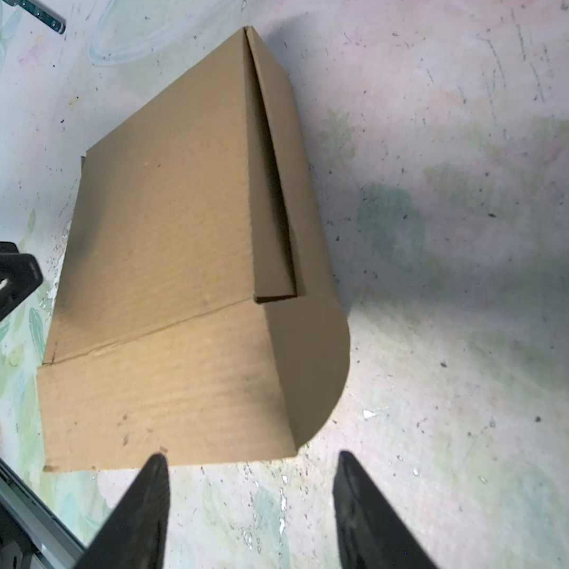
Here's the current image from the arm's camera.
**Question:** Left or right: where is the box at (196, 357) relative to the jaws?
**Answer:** left

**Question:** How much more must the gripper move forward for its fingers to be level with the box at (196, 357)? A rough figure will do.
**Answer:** 5 cm

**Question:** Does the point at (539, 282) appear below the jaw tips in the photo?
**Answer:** no

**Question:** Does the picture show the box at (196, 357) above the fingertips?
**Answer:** yes

